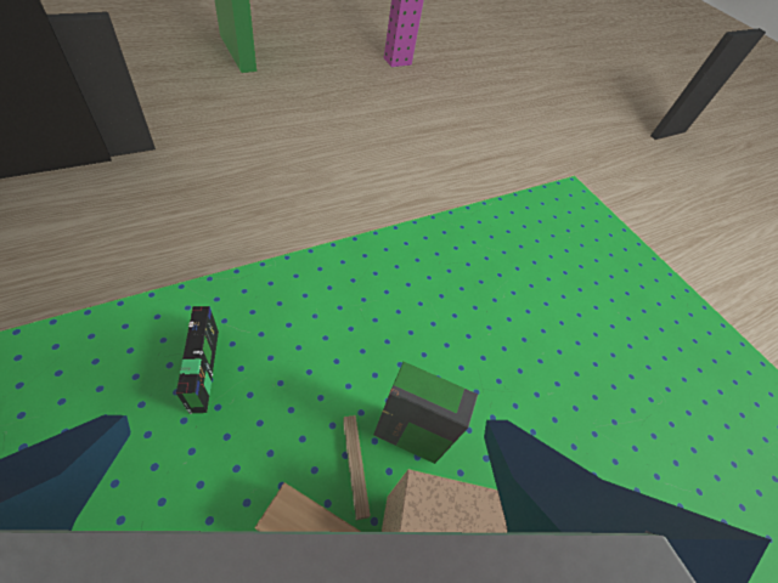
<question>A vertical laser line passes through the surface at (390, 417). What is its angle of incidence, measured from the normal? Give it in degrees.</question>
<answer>About 90 deg.</answer>
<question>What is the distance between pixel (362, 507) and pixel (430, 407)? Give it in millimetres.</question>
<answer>About 101 millimeters.</answer>
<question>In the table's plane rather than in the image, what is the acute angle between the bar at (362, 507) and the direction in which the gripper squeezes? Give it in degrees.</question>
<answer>About 79 deg.</answer>
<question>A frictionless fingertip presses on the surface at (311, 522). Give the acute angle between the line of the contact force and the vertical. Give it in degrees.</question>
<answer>About 0 deg.</answer>
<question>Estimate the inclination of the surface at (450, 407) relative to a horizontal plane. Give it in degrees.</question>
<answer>About 0 deg.</answer>
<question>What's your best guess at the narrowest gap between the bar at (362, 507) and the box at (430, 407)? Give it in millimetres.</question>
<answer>About 13 millimeters.</answer>
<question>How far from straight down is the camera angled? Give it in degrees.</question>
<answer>About 37 deg.</answer>
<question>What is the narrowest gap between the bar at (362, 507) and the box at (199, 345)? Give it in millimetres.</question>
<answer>About 110 millimeters.</answer>
